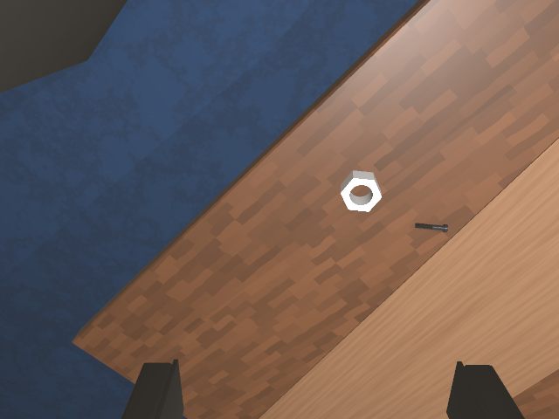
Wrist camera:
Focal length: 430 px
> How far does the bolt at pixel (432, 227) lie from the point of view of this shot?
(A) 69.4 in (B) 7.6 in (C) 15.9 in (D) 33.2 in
(C) 15.9 in
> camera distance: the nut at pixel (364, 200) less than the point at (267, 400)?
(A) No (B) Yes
(B) Yes
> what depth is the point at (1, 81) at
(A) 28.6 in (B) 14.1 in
(A) 28.6 in
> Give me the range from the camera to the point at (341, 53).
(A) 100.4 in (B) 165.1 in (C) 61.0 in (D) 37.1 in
(D) 37.1 in
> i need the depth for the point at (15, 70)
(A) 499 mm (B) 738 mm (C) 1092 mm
(B) 738 mm
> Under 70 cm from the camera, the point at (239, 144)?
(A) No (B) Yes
(A) No
